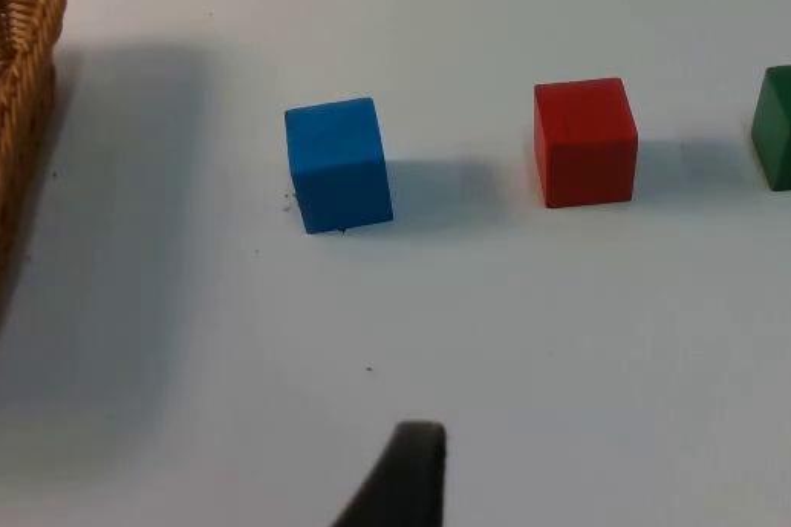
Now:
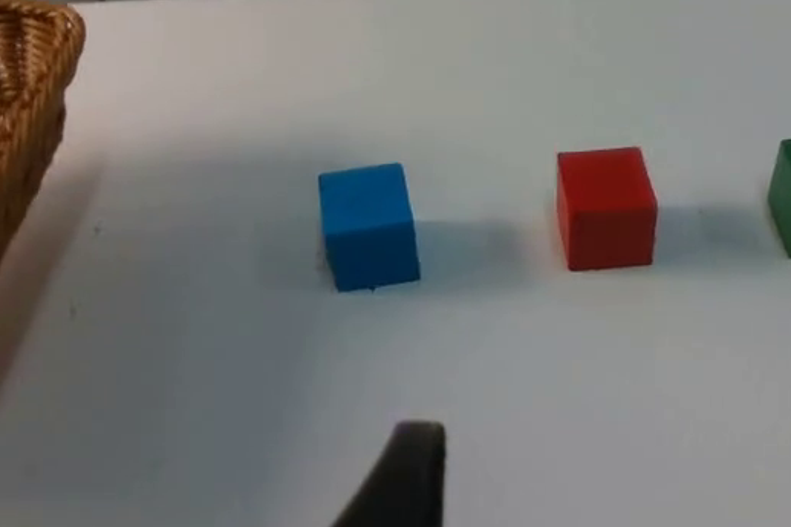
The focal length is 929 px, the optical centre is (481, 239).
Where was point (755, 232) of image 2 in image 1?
[738, 164]
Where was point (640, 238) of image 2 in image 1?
[620, 172]
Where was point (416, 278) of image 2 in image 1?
[389, 218]
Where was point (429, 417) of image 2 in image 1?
[402, 358]
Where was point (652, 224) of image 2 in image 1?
[632, 158]
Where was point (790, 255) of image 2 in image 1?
[773, 187]
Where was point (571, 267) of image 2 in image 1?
[549, 204]
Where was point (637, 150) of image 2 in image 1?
[618, 81]
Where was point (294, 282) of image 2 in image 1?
[263, 223]
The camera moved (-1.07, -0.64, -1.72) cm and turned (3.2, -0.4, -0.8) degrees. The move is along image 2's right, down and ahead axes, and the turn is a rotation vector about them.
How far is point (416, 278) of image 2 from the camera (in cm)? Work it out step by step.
Same point in image 1: (389, 218)
Lens distortion: small
Corrected for the turn = (389, 218) rotated by (-3.2, 0.4, 0.8) degrees = (395, 269)
Parallax in x = 395 - 416 = -21 px
Pixels from centre = 395 - 481 = -86 px
Depth = (focal length * move right - pixels from centre * move ahead) / parallax = (929 * (-1.07) - (-86) * (-1.72)) / (-21) = (-994.03 - 147.92) / (-21) = -1141.95 / (-21) = 54.4 cm
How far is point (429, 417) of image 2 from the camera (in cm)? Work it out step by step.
Same point in image 1: (402, 358)
Lens distortion: small
Corrected for the turn = (402, 358) rotated by (-3.2, 0.4, 0.8) degrees = (406, 410)
Parallax in x = 406 - 429 = -23 px
Pixels from centre = 406 - 481 = -75 px
Depth = (focal length * move right - pixels from centre * move ahead) / parallax = (929 * (-1.07) - (-75) * (-1.72)) / (-23) = (-994.03 - 129) / (-23) = -1123.03 / (-23) = 48.8 cm
